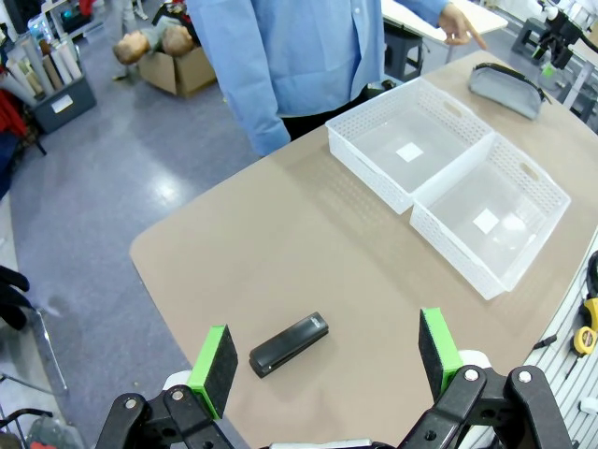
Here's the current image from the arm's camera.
Work out how far pixel 491,205 is from the camera's viewpoint.
a: 96.0 centimeters
b: 59.4 centimeters
b
For this image, is pixel 290,394 less than 62 centimeters away from the camera?
a: Yes
b: No
a
Which of pixel 376,176 and pixel 23,356 is at the front, depth-wise?
a: pixel 376,176
b: pixel 23,356
a
Find the real distance, not the image one, between pixel 28,149 and pixel 23,356.
a: 174.4 centimeters
b: 371.4 centimeters
a
For my depth test, please say which of pixel 322,312 and pixel 114,317 is the farther object.
a: pixel 114,317
b: pixel 322,312
a
